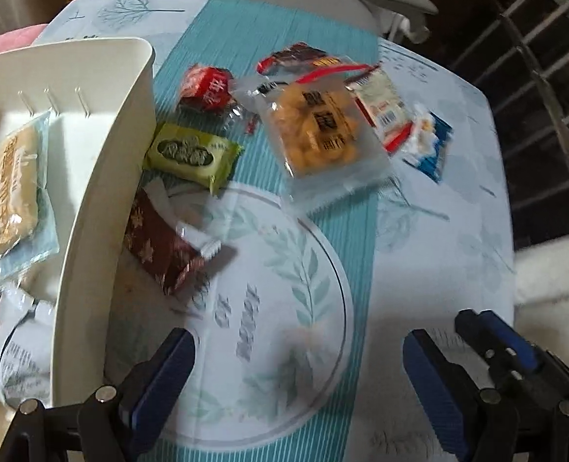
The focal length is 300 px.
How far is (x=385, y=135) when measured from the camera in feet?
0.87

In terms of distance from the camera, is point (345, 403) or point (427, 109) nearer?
point (345, 403)

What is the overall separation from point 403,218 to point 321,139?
108 millimetres

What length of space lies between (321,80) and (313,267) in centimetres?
15.2

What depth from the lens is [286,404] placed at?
0.634 feet

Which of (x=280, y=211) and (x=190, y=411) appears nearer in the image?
(x=190, y=411)

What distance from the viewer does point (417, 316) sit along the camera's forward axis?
0.23 metres

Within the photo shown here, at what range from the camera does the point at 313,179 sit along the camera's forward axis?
0.21 m

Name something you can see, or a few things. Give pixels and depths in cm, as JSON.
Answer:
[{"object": "green packet", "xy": [191, 156], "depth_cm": 21.1}, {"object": "dark red packet", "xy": [159, 244], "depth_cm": 18.7}, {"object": "white bin", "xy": [100, 195], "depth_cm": 13.8}]

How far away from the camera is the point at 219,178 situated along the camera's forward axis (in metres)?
0.22

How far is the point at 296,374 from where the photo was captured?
0.20 m

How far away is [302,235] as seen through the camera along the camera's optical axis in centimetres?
23.2

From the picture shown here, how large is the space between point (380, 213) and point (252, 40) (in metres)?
0.23

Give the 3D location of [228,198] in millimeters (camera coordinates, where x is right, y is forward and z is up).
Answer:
(-42, 227, 25)

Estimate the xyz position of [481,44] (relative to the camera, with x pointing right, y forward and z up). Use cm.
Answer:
(48.6, 53.2, 48.4)

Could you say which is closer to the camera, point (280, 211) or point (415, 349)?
point (415, 349)

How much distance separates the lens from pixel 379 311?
9.00 inches

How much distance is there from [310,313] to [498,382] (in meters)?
0.14
